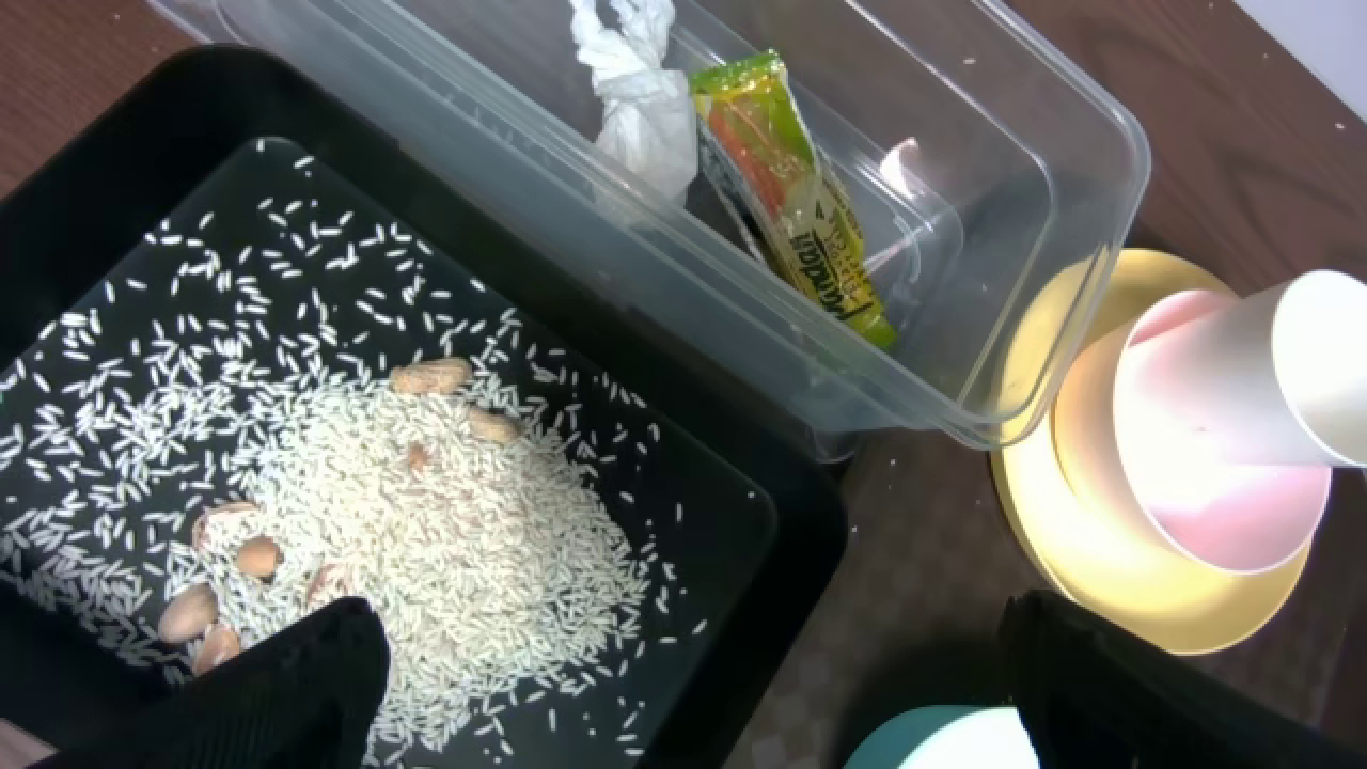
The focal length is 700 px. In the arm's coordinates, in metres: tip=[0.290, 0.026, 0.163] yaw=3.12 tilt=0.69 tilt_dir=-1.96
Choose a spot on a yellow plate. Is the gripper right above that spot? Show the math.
Yellow plate: pixel (1192, 607)
Spot straight below the gripper: (551, 558)
Error right in the image: about 0.289 m
Error up in the image: about -0.024 m
Image right, in the arm's axes = (cos(yaw), sin(yaw)) = (cos(3.12), sin(3.12)) = (-1.000, 0.022)
Image up, in the arm's axes = (-sin(yaw), cos(yaw)) = (-0.022, -1.000)
Move = error right * image right + error up * image up = 0.289 * (-1.000, 0.022) + (-0.024) * (-0.022, -1.000) = (-0.288, 0.030) m
Goal = tip + move = (0.290, 0.026) + (-0.288, 0.030) = (0.002, 0.056) m
Distance to move = sqrt((-0.288)^2 + 0.030^2) = 0.290 m
Lined up (within 0.02 m)? 0.290 >= 0.02, so no
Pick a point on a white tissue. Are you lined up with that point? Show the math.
White tissue: pixel (648, 137)
Spot straight below the gripper: (551, 558)
Error right in the image: about 0.024 m
Error up in the image: about 0.152 m
Image right, in the arm's axes = (cos(yaw), sin(yaw)) = (cos(3.12), sin(3.12)) = (-1.000, 0.022)
Image up, in the arm's axes = (-sin(yaw), cos(yaw)) = (-0.022, -1.000)
Move = error right * image right + error up * image up = 0.024 * (-1.000, 0.022) + 0.152 * (-0.022, -1.000) = (-0.027, -0.151) m
Goal = tip + move = (0.290, 0.026) + (-0.027, -0.151) = (0.263, -0.125) m
Distance to move = sqrt((-0.027)^2 + (-0.151)^2) = 0.153 m
Lined up (within 0.02 m)? 0.153 >= 0.02, so no
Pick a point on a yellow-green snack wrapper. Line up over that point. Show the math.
Yellow-green snack wrapper: pixel (772, 178)
Spot straight below the gripper: (551, 558)
Error right in the image: about 0.078 m
Error up in the image: about 0.149 m
Image right, in the arm's axes = (cos(yaw), sin(yaw)) = (cos(3.12), sin(3.12)) = (-1.000, 0.022)
Image up, in the arm's axes = (-sin(yaw), cos(yaw)) = (-0.022, -1.000)
Move = error right * image right + error up * image up = 0.078 * (-1.000, 0.022) + 0.149 * (-0.022, -1.000) = (-0.081, -0.147) m
Goal = tip + move = (0.290, 0.026) + (-0.081, -0.147) = (0.209, -0.121) m
Distance to move = sqrt((-0.081)^2 + (-0.147)^2) = 0.168 m
Lined up to begin with (within 0.02 m)? 0.168 >= 0.02, so no
